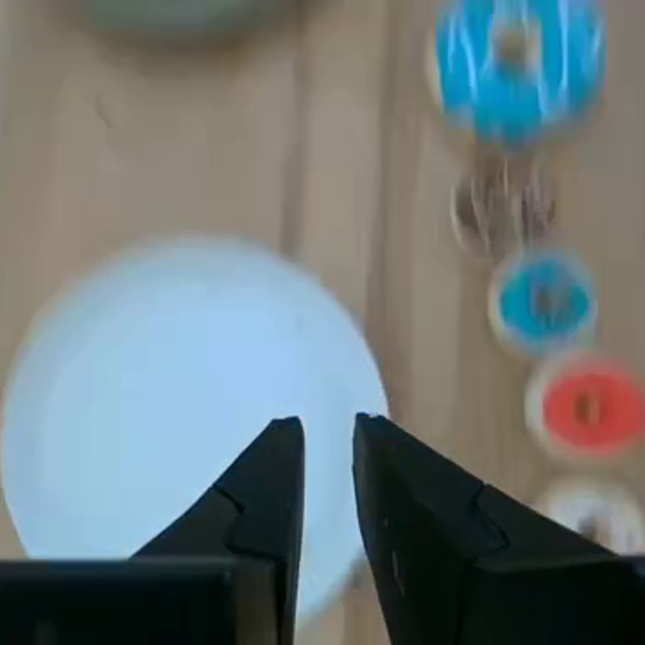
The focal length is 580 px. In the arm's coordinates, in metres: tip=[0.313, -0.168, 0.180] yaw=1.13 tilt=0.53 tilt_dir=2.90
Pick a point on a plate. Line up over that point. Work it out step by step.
Plate: at (176, 395)
Where the gripper would land: (331, 428)
Error right in the image ≈ -0.077 m
Error up in the image ≈ 0.017 m
Image right, in the arm's axes = (cos(yaw), sin(yaw)) = (cos(1.13), sin(1.13)) = (0.427, 0.904)
Image up, in the arm's axes = (-sin(yaw), cos(yaw)) = (-0.904, 0.427)
Move = error right × image right + error up × image up = -0.077 × (0.427, 0.904) + 0.017 × (-0.904, 0.427) = (-0.048, -0.062) m
Goal = tip + move = (0.313, -0.168) + (-0.048, -0.062) = (0.265, -0.230) m
Distance to move = √((-0.048)² + (-0.062)²) = 0.078 m
Already lined up (within 0.02 m)? 0.078 ≥ 0.02, so no
